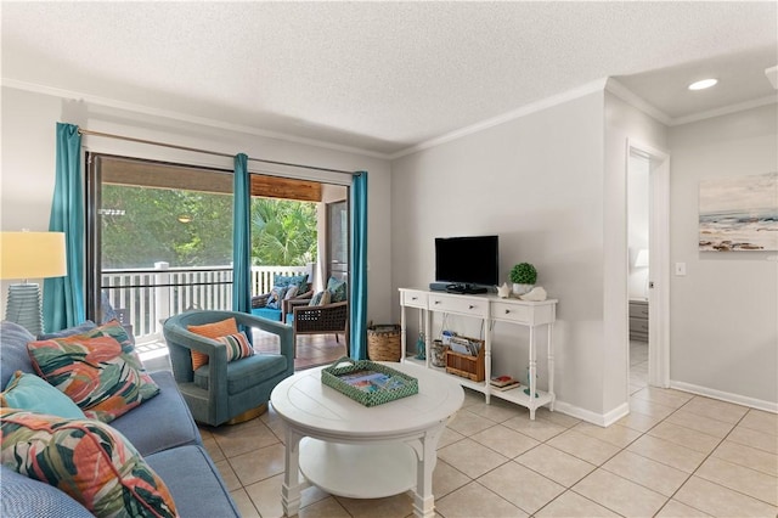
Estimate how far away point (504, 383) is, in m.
3.331
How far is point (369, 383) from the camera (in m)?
2.211
